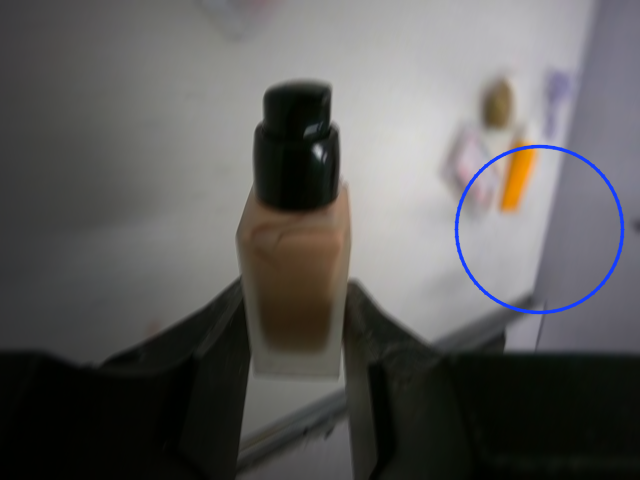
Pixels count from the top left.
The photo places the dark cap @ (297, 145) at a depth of 9 cm.
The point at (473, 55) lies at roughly 43 cm from the camera.
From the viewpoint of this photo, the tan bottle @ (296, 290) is 11 cm away.
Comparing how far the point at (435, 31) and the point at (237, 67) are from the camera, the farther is the point at (435, 31).
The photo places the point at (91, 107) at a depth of 19 cm.
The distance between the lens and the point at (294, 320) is 12 cm.
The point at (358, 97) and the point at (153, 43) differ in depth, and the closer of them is the point at (153, 43).
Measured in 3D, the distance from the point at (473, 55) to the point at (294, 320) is 42 cm.
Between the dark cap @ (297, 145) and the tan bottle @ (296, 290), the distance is 4 cm.
